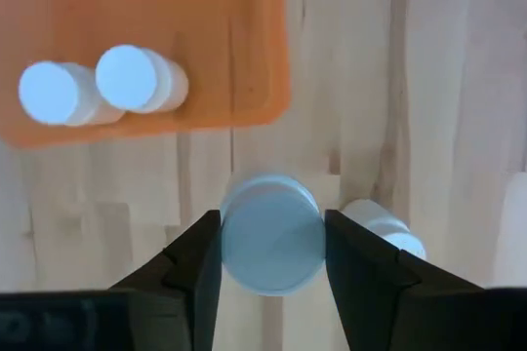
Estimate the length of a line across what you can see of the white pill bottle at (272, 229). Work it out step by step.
True size ≈ 4.3 cm
Edge pixels: (270, 173), (275, 296)
Size in pixels = √((275 − 270)² + (296 − 173)²) = 123 px
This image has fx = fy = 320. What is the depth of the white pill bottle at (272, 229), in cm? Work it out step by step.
Depth = focal length × true size ÷ size in pixels = 320 × 4.3 ÷ 123 = 11.2 cm
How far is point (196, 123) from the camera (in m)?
0.255
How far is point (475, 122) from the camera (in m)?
0.247
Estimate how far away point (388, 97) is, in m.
0.246
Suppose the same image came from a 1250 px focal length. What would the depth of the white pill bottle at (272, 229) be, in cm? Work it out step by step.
Depth = focal length × true size ÷ size in pixels = 1250 × 4.3 ÷ 123 = 43.7 cm
